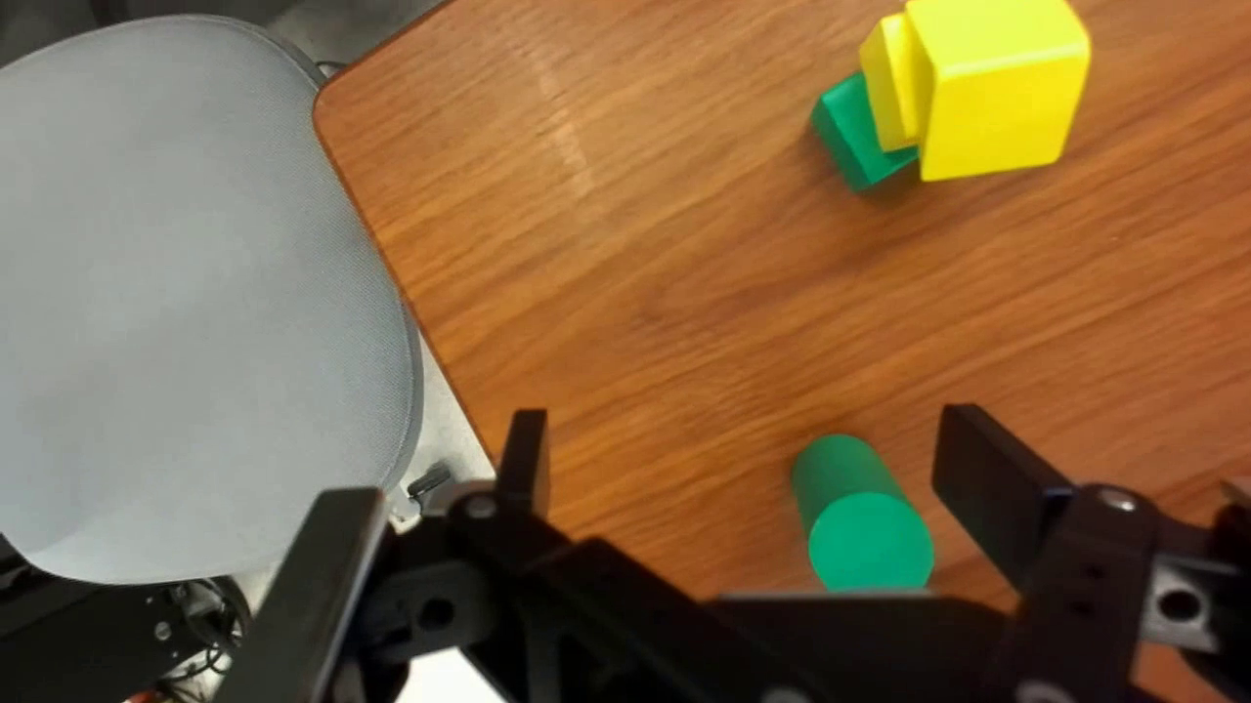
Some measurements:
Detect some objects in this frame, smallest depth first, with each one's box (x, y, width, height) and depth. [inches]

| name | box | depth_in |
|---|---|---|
| small yellow block | [904, 0, 187, 181] | 5.6 |
| small yellow block | [859, 13, 67, 138] | 6.2 |
| green cylinder | [792, 434, 142, 157] | 6.7 |
| green block | [811, 71, 107, 120] | 7.5 |
| gray chair | [0, 16, 422, 568] | 22.8 |

